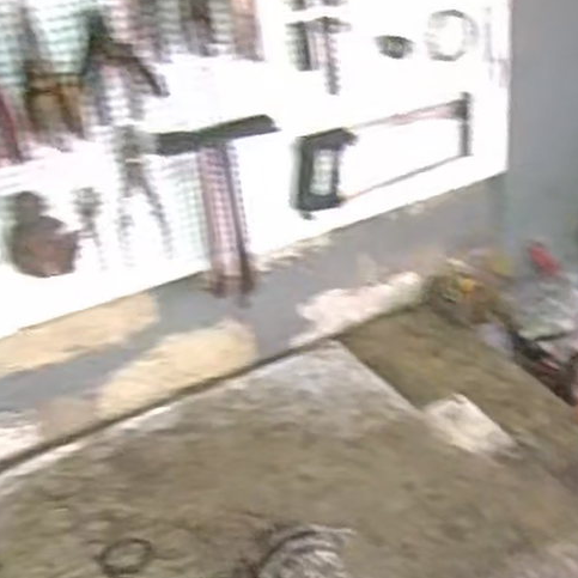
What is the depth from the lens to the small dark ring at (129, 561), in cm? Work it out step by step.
Edges: (95, 558), (154, 558)
Actual span across the line of sight ≈ 9.0 cm
Apparent span = 154 − 95 = 59 px
Focal length ≈ 910 px
Depth = focal length × actual span ÷ apparent span = 910 × 9.0 ÷ 59 = 138.8 cm
